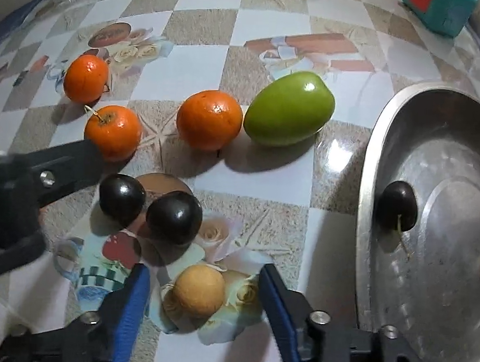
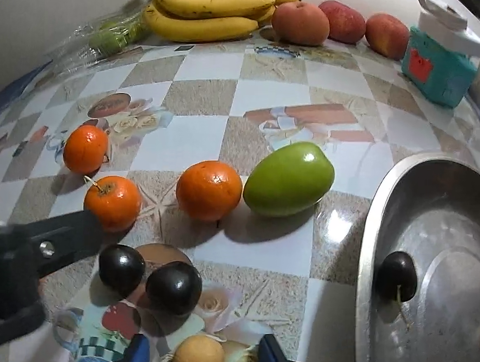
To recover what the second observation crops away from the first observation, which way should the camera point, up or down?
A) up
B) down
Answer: B
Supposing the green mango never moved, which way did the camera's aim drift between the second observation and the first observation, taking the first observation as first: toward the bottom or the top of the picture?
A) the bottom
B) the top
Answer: B
